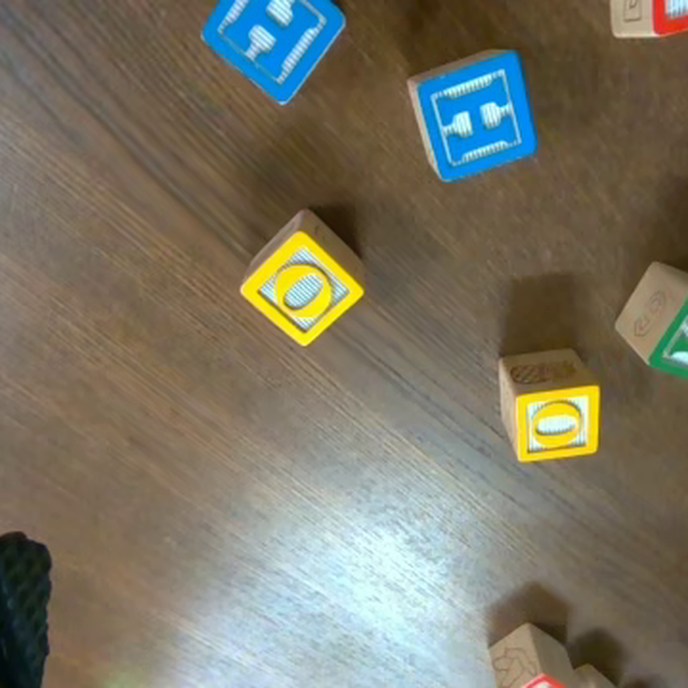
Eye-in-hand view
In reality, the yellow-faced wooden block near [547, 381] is 0.034 m wide.
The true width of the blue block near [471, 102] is 0.031 m.
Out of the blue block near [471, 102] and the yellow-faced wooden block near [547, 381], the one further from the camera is the yellow-faced wooden block.
